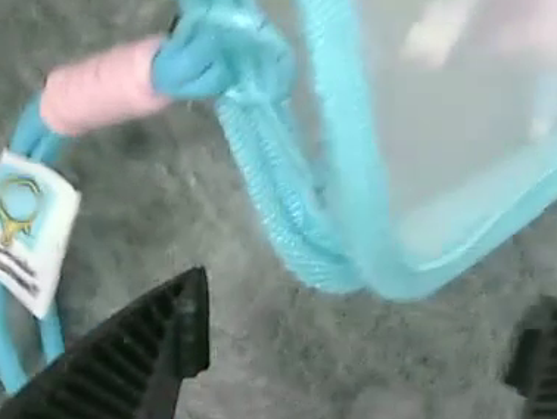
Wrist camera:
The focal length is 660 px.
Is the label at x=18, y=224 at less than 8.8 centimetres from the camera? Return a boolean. False
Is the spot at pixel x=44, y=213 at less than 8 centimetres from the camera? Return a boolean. False
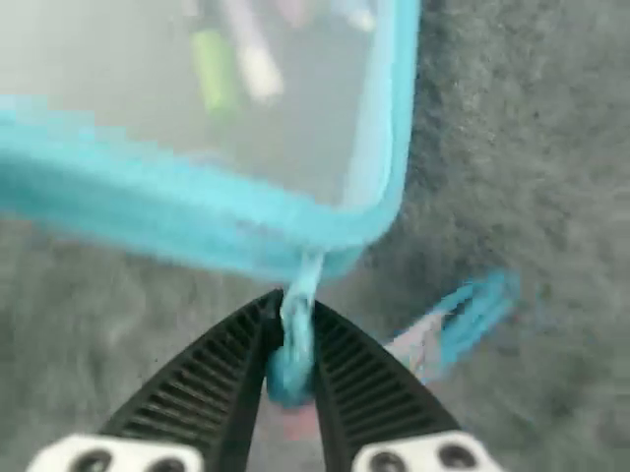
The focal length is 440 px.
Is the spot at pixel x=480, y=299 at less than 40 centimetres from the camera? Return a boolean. True
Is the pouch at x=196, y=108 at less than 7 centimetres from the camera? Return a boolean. False
